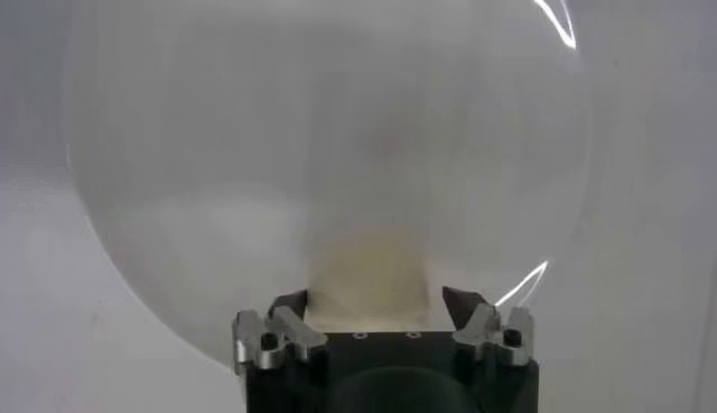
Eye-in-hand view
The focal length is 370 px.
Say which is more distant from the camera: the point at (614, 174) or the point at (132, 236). point at (614, 174)
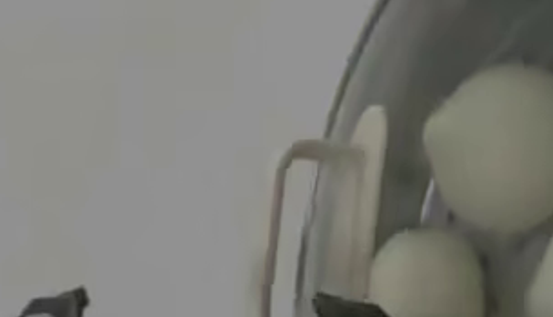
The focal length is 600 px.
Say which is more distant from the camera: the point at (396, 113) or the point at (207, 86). point at (207, 86)
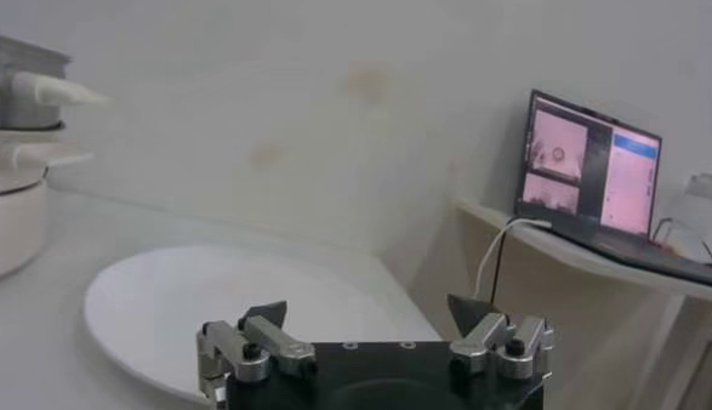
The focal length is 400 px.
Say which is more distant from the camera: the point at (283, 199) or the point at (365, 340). point at (283, 199)
